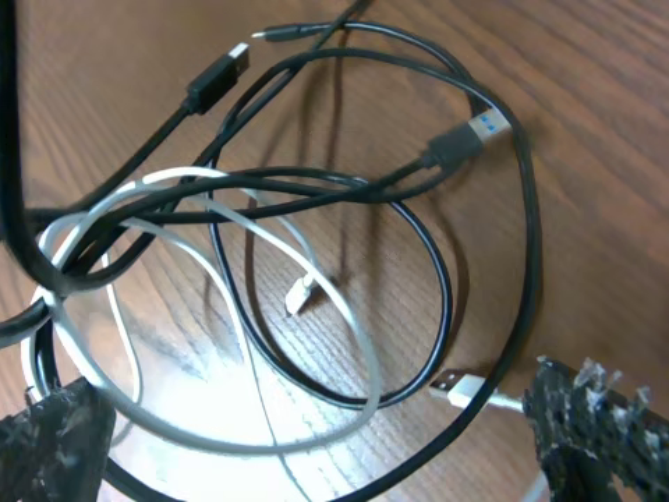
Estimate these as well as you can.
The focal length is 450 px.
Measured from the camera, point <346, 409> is 8.3 inches away.
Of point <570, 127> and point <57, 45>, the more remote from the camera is point <57, 45>.
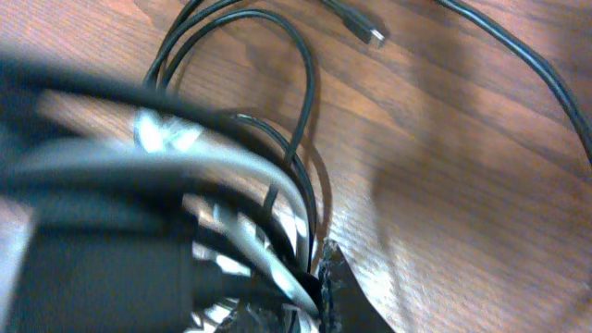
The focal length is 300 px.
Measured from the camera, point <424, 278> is 5.4 inches away.
